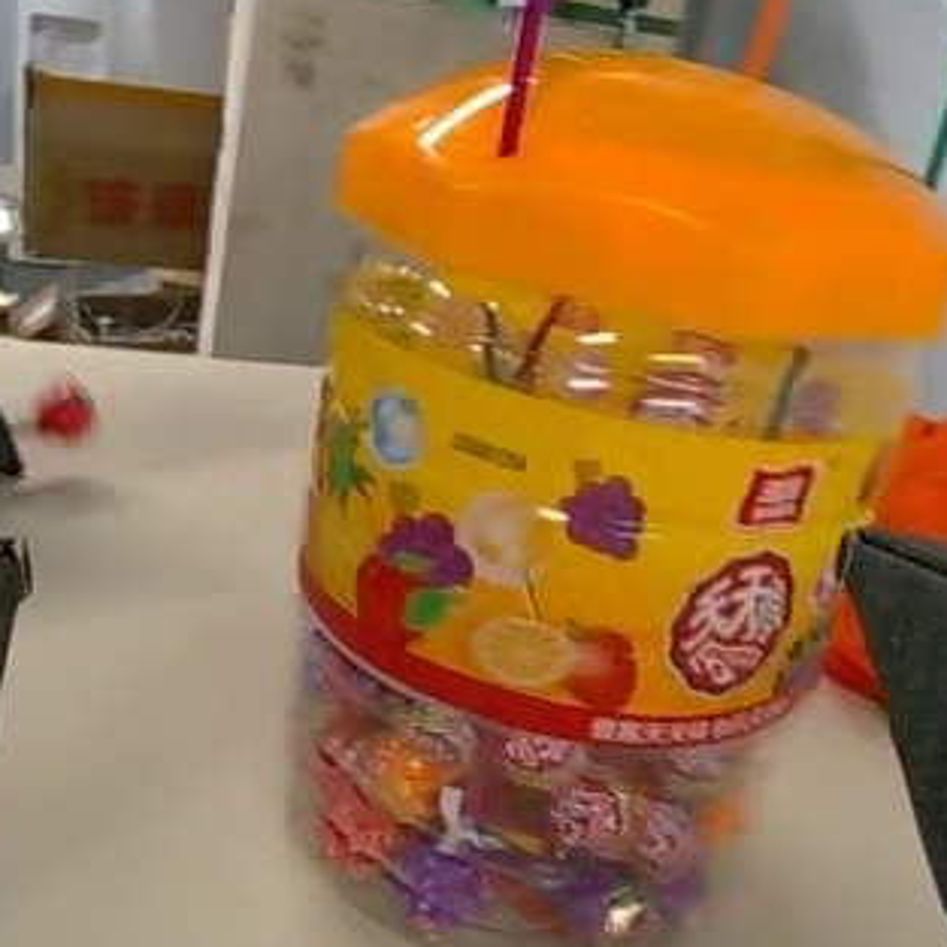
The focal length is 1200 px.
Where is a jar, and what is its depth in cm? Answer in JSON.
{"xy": [624, 361], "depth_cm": 25.1}
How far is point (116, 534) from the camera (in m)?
0.501
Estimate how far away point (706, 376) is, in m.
0.251
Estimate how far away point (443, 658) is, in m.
0.284
